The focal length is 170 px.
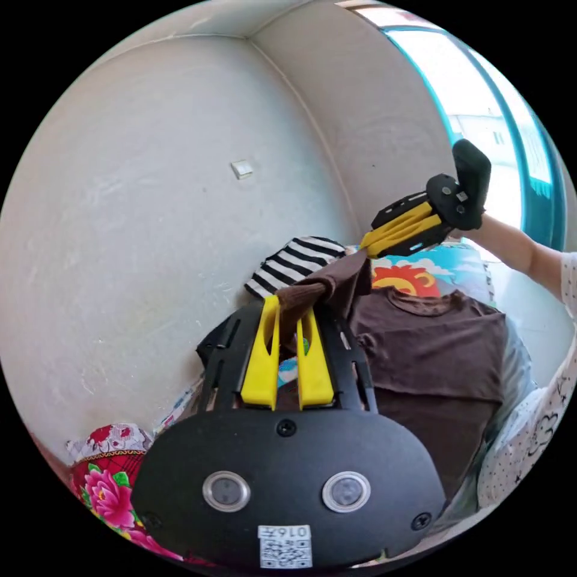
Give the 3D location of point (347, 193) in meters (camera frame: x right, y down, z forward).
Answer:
(0.584, -1.041, 1.515)

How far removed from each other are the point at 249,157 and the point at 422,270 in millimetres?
1120

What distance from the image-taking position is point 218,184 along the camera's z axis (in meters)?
0.730

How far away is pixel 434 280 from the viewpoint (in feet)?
1.783

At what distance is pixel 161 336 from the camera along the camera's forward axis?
634mm

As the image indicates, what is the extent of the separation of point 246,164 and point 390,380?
1.217m

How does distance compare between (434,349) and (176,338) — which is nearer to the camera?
(434,349)

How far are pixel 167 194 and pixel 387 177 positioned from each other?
66.42 inches

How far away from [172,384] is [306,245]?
3.301 ft

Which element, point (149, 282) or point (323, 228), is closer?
point (149, 282)

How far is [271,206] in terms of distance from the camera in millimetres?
974

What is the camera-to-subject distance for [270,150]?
35.23 inches

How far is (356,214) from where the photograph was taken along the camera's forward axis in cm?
160.4

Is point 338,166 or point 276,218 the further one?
point 338,166

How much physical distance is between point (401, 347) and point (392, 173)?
5.041 ft

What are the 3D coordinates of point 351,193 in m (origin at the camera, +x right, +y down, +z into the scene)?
(0.621, -1.024, 1.492)

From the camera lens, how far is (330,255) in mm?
723

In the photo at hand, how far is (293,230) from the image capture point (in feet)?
3.664

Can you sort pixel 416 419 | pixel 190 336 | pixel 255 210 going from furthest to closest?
pixel 255 210, pixel 190 336, pixel 416 419

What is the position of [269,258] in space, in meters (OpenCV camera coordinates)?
(-0.115, -0.197, 0.909)

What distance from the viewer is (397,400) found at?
34.4 cm

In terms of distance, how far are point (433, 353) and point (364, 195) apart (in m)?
1.594

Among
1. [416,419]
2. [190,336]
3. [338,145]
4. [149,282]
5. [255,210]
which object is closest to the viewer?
[416,419]
